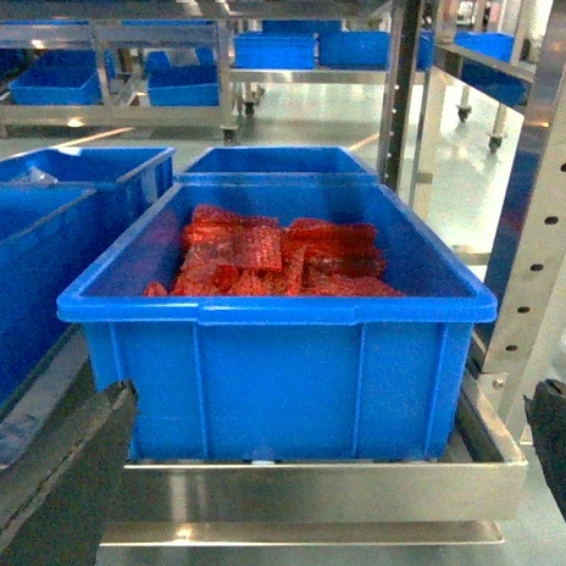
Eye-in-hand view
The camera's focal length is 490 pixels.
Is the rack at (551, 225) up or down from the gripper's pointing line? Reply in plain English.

For pointing at the rack at (551, 225), the required vertical shift in gripper coordinates is down.

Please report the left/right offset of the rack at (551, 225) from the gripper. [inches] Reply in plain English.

8.8 inches right to line up with the rack at (551, 225).

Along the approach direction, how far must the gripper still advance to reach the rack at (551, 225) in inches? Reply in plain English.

Approximately 13.2 inches.

